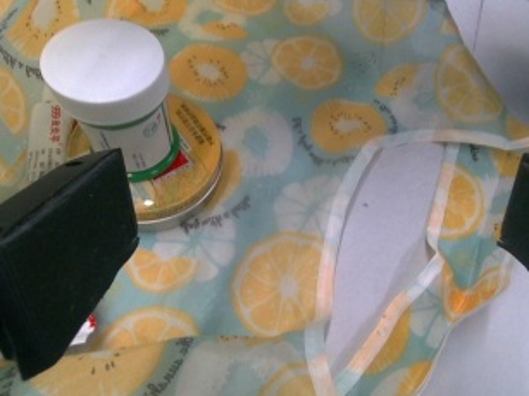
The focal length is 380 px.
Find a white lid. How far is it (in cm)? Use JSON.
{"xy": [100, 62], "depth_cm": 12.9}
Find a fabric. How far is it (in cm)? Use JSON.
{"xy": [329, 74], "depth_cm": 24.8}
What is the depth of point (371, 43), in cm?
24.7
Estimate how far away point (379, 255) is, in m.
0.195
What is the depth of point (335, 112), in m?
0.234
